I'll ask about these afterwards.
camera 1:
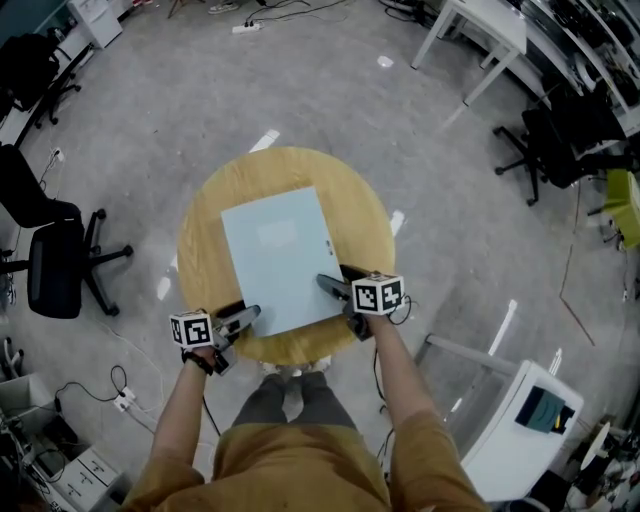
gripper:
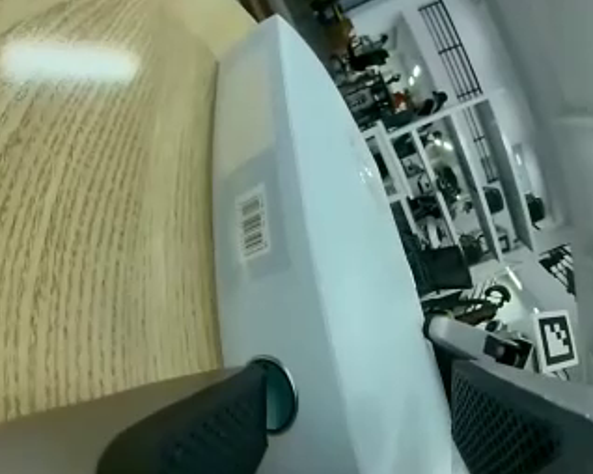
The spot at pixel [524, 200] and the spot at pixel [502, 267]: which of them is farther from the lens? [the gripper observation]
My answer is the spot at pixel [502, 267].
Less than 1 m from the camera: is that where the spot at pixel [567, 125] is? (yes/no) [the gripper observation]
no
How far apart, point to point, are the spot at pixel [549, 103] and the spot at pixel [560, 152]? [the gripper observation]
~0.66 m
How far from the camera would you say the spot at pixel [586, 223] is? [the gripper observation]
The camera is 2.55 m from the spot at pixel [586, 223].
